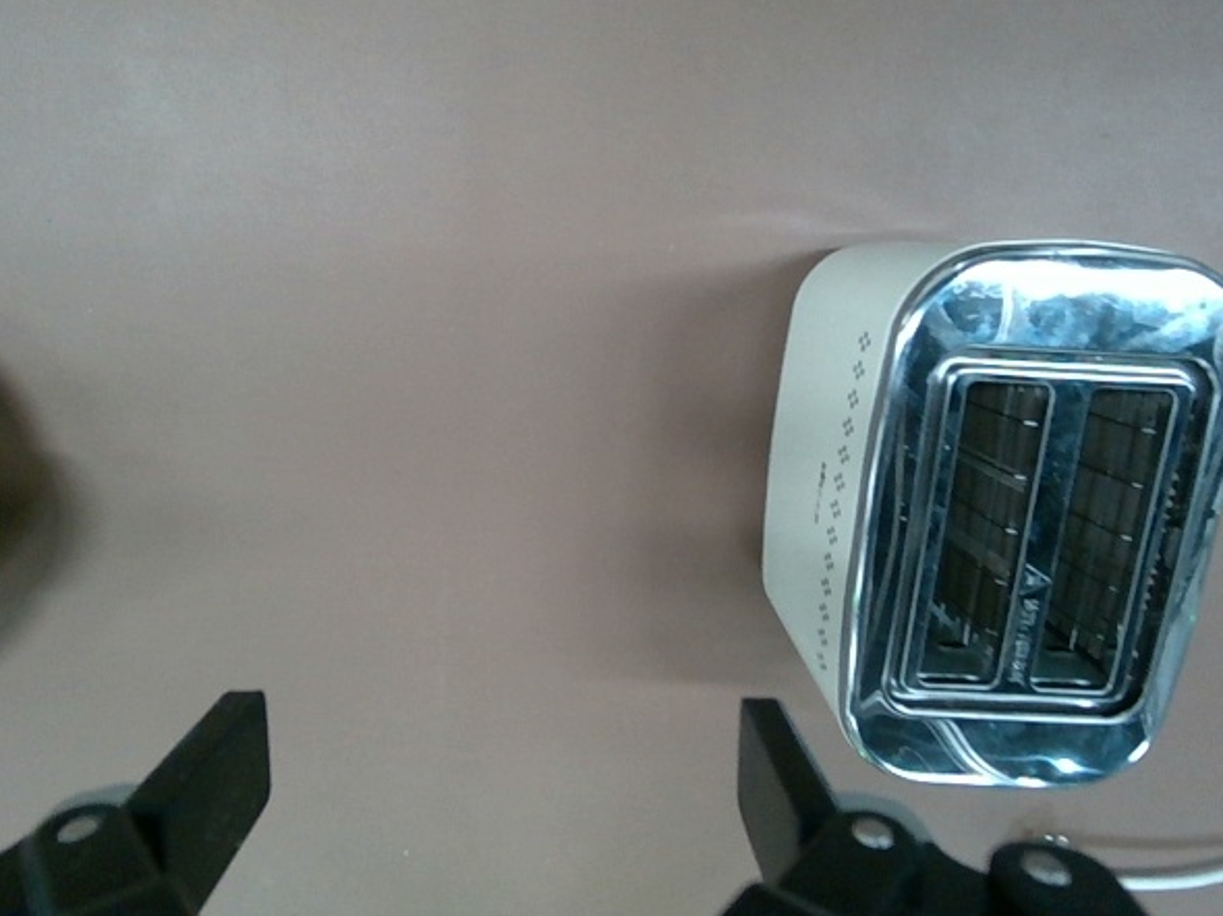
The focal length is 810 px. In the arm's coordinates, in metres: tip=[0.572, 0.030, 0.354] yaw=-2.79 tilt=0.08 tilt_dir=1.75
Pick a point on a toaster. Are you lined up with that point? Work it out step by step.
Toaster: at (830, 463)
Where the gripper would land: (549, 409)
Gap right in the picture ≈ 0.138 m
Gap up in the picture ≈ -0.005 m
Picture right, in the arm's axes = (cos(yaw), sin(yaw)) = (cos(-2.79), sin(-2.79)) = (-0.939, -0.344)
Picture up, in the arm's axes = (-sin(yaw), cos(yaw)) = (0.344, -0.939)
Move = gap right × picture right + gap up × picture up = 0.138 × (-0.939, -0.344) + (-0.005) × (0.344, -0.939) = (-0.131, -0.043) m
Target = tip + move = (0.572, 0.030) + (-0.131, -0.043) = (0.441, -0.013) m
Length of the move = √((-0.131)² + (-0.043)²) = 0.138 m
Lined up (within 0.02 m)? 0.138 ≥ 0.02, so no
